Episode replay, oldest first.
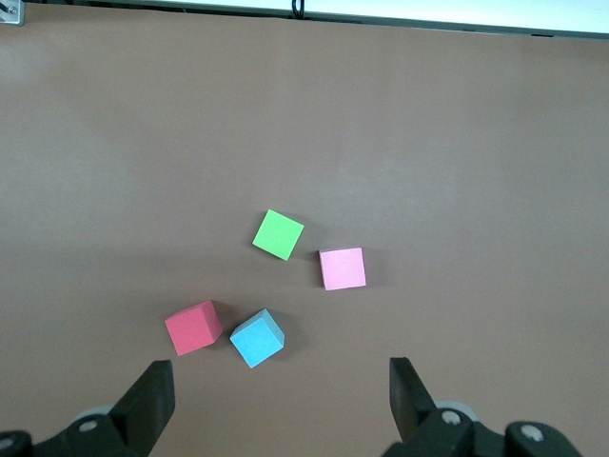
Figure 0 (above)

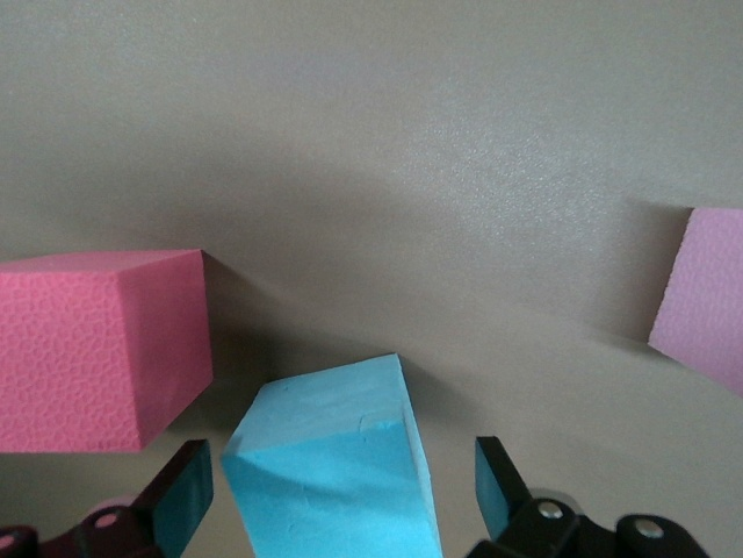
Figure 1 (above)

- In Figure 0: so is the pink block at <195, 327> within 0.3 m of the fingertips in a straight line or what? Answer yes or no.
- no
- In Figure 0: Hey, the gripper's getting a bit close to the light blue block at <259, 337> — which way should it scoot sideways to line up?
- left
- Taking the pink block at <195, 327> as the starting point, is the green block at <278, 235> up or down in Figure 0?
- up
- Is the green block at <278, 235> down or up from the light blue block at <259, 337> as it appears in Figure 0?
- up
